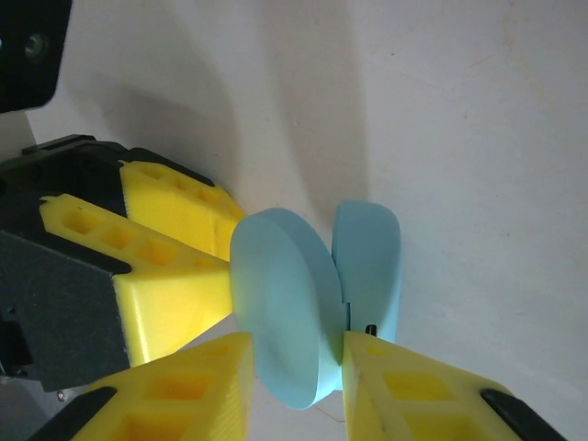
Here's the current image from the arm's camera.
wrist-cam fingertip alignment to the lid near (285,304) - Left: 3 mm / up: 11 mm.
